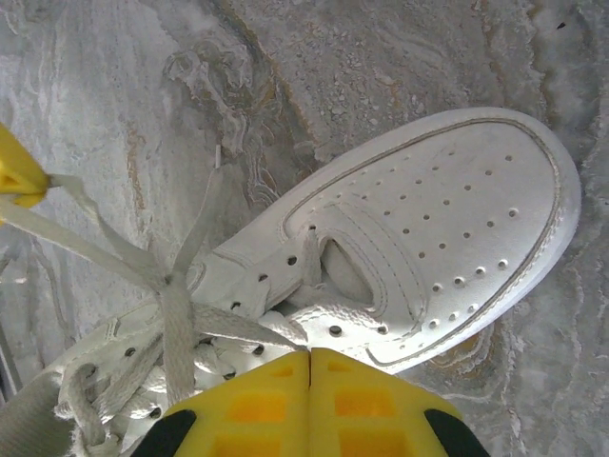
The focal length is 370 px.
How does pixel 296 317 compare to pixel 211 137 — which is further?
pixel 211 137

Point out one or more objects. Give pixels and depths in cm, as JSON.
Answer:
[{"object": "cross", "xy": [176, 287], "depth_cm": 13.4}]

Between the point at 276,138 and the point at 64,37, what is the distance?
0.260 meters

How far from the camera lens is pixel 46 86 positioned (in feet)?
1.108

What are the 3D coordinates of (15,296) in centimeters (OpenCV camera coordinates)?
(-25.4, 5.9, 32.2)

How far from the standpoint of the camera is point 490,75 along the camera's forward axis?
17.3 centimetres

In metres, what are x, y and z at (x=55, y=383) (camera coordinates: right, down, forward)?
(-0.098, 0.060, 0.143)

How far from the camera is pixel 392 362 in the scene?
12.1 cm

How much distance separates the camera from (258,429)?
0.194ft

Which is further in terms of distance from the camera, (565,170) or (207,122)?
(207,122)

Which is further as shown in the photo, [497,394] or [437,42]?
[437,42]

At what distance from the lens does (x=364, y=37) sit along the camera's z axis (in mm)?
204

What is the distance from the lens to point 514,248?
114mm

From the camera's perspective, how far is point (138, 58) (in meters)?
0.285

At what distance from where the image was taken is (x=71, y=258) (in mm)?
294

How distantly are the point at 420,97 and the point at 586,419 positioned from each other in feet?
0.512

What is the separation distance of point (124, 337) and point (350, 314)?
0.268 ft

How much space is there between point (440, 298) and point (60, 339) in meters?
0.299
